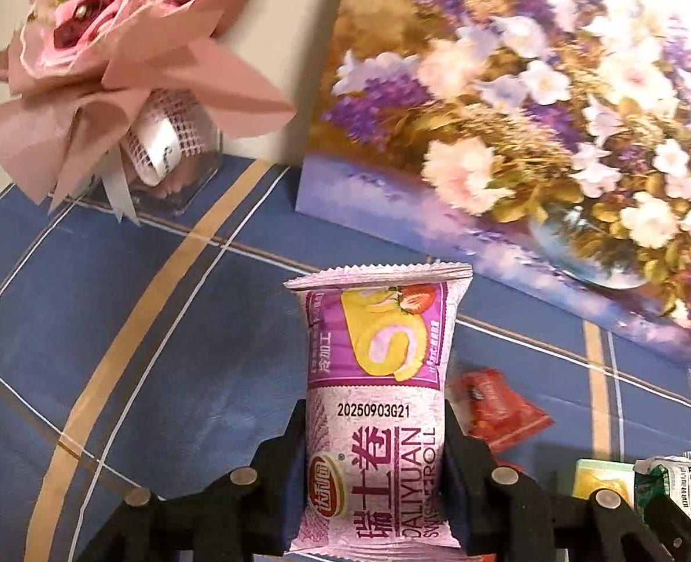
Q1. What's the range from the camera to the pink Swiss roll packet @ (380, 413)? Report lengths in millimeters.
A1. Around 90 millimeters.

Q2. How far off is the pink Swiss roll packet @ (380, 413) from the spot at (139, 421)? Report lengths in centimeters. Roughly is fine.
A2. Somewhere around 21 centimeters.

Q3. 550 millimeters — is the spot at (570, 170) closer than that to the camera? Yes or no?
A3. yes

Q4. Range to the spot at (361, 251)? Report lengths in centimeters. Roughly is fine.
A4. The camera is 35 centimeters from the spot at (361, 251).

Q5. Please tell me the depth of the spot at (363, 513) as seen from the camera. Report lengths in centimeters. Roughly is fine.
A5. Around 8 centimeters.

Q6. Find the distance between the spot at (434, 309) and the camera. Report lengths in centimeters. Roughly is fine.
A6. About 10 centimeters.

